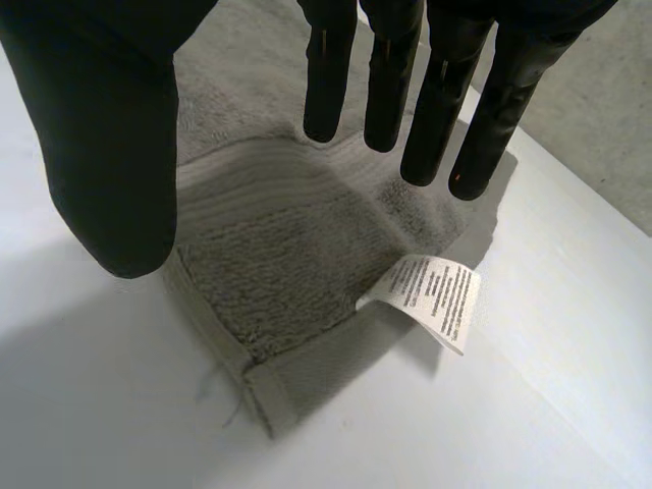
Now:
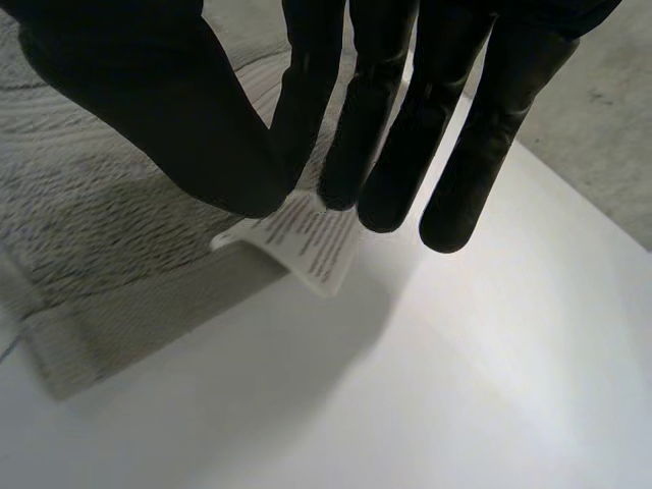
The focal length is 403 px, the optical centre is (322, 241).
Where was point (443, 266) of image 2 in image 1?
[539, 326]
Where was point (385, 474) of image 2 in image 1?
out of view
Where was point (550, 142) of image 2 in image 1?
[616, 182]
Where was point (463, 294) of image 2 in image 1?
[559, 356]
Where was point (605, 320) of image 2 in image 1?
out of view
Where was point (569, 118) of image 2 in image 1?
[638, 160]
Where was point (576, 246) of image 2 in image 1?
out of view
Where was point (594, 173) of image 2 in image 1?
out of view
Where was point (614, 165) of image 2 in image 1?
out of view
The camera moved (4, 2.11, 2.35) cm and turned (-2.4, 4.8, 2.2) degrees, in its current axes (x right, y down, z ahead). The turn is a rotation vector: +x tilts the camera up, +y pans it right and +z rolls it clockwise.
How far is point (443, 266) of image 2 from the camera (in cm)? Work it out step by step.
Same point in image 1: (539, 326)
Lens distortion: small
Without the rotation = (539, 326) rotated by (2.4, -4.8, -2.2) degrees = (498, 298)
Shift in x = 498 - 443 = 55 px
Pixels from centre = 498 - 322 = 176 px
Depth = (focal length * move right - pixels from centre * move ahead) / shift = (403 * 4 - 176 * 2.35) / 55 = (1612 - 413.6) / 55 = 1198.4 / 55 = 21.8 cm
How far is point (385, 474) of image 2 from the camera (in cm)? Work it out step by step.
Same point in image 1: out of view, so can't triangulate
Depth by eye ≈ 11.9 cm
